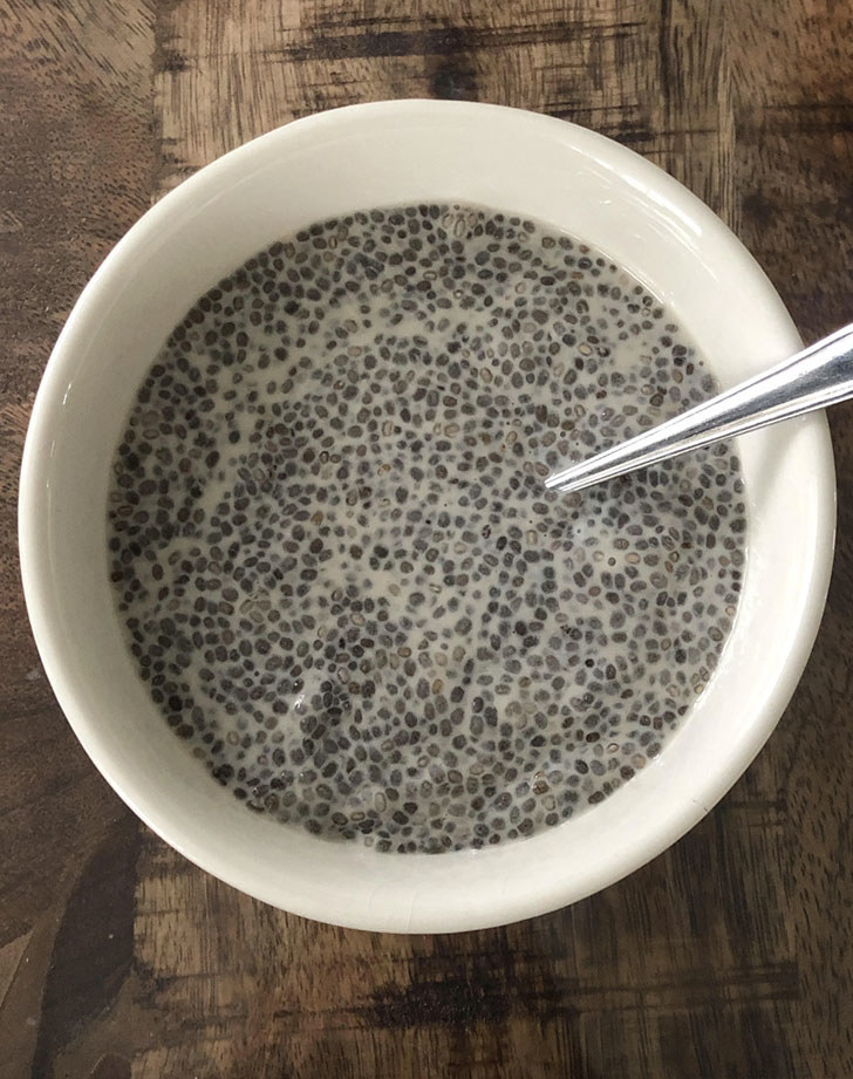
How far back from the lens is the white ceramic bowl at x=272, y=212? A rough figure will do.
About 24 centimetres.
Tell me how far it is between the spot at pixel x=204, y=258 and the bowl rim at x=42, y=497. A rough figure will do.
4 centimetres or so.
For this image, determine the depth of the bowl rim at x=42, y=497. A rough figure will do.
The camera is 23 centimetres from the bowl rim at x=42, y=497.
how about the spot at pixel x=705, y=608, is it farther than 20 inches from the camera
no
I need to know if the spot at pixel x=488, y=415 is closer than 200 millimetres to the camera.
no
